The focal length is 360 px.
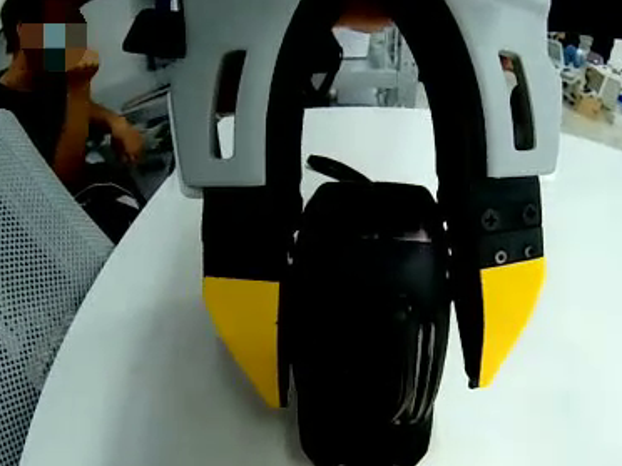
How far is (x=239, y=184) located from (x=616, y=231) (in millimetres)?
312

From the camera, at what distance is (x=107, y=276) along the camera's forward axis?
23.4 cm

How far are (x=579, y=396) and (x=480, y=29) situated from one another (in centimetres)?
16.9

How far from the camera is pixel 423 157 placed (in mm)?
351

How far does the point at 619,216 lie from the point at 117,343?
42.2 centimetres

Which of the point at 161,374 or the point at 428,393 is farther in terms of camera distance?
the point at 161,374

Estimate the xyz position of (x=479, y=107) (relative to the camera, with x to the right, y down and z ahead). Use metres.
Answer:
(0.039, -0.033, 0.077)

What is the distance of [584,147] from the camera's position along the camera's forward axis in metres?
0.377

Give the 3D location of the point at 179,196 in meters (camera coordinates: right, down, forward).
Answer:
(-0.122, -0.038, 0.314)

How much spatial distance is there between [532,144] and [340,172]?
25.2 centimetres

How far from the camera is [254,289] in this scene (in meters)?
0.095

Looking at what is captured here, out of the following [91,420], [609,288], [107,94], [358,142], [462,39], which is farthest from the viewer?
[107,94]

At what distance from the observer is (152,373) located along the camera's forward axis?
0.165m

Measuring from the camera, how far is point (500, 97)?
0.074 meters

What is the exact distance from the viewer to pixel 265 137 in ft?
0.279

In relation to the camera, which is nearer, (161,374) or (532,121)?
(532,121)

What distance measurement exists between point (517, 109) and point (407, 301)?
6.1 cm

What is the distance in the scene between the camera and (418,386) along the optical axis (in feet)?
0.290

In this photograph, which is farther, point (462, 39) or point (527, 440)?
point (527, 440)

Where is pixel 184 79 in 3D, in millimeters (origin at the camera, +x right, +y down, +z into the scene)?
(-34, -41, 83)

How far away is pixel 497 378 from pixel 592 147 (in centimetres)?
43.7

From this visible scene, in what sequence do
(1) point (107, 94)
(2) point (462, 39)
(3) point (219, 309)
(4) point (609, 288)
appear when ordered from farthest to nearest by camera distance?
(1) point (107, 94) > (4) point (609, 288) > (3) point (219, 309) > (2) point (462, 39)

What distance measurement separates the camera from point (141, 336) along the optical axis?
186mm
